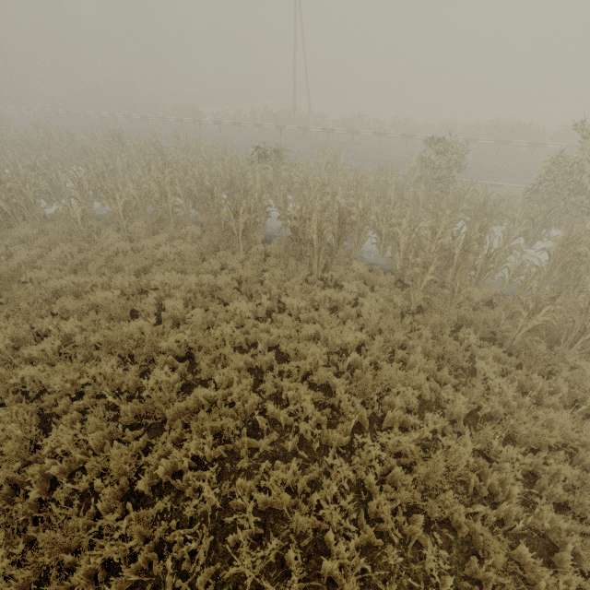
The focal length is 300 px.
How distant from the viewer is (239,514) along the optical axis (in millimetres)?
3971

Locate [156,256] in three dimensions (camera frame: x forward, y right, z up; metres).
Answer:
(8.58, -4.03, 1.11)

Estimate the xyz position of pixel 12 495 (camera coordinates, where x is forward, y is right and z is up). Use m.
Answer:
(4.10, -3.93, -2.79)

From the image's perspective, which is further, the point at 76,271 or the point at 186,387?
the point at 76,271

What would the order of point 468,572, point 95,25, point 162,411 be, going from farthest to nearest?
1. point 95,25
2. point 162,411
3. point 468,572

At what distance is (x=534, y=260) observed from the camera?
9.77 m

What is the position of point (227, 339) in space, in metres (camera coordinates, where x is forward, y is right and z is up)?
(6.11, -1.40, -0.93)

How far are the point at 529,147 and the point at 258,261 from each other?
75.8 ft

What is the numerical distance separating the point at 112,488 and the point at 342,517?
3.11 metres

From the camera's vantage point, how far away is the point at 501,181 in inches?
584

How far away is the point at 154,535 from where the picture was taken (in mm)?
3752

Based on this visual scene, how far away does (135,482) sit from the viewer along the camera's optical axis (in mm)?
4090

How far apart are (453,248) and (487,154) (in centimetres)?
1655

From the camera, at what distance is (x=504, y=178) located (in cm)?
1512

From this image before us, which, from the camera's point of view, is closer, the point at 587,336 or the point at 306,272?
the point at 587,336

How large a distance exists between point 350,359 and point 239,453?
2.69m

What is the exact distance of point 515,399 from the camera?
17.1ft

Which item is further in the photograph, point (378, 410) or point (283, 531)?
point (378, 410)

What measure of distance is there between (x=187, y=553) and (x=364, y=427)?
2.99m

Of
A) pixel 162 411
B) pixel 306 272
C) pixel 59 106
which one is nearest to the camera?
pixel 162 411
